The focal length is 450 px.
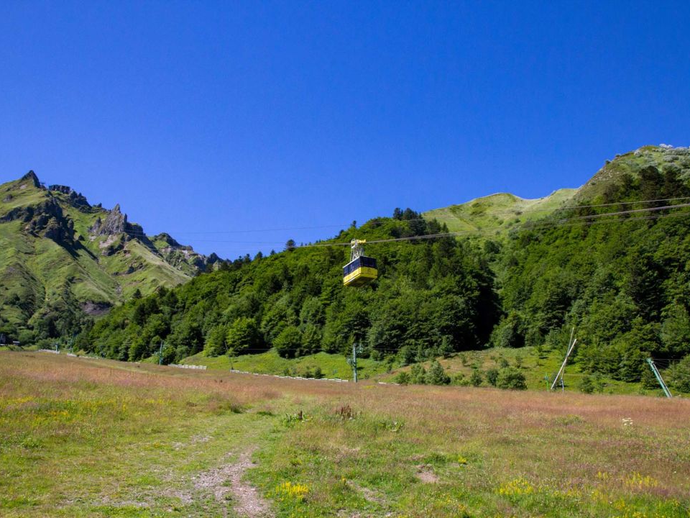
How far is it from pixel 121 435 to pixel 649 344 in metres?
73.7

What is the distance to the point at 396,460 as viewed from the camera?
16.0 metres

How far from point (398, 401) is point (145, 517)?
2554cm

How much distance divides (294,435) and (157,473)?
701 centimetres

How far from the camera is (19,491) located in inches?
435

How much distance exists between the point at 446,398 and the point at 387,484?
974 inches

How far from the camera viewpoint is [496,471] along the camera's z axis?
568 inches

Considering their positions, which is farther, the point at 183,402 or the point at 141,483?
the point at 183,402

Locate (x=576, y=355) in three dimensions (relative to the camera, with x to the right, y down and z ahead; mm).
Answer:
(37740, 15664, 72054)

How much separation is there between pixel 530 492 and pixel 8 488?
1328cm

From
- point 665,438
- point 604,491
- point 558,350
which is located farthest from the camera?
point 558,350

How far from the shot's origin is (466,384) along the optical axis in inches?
2197

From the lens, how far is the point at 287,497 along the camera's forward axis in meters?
11.9

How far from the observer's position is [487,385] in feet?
183

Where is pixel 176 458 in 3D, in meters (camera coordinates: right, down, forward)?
(-5.90, 7.01, 15.77)

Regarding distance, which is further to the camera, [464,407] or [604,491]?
[464,407]

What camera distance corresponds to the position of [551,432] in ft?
72.2

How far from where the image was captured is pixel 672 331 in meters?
70.0

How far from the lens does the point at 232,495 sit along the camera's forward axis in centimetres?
1217

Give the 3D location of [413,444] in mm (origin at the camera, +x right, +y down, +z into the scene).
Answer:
(2911, 7831, 18823)

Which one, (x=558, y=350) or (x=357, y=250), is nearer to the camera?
(x=357, y=250)

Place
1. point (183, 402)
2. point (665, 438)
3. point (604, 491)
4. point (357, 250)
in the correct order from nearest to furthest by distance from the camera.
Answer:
point (604, 491) → point (665, 438) → point (183, 402) → point (357, 250)

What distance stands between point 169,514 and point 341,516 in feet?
13.2
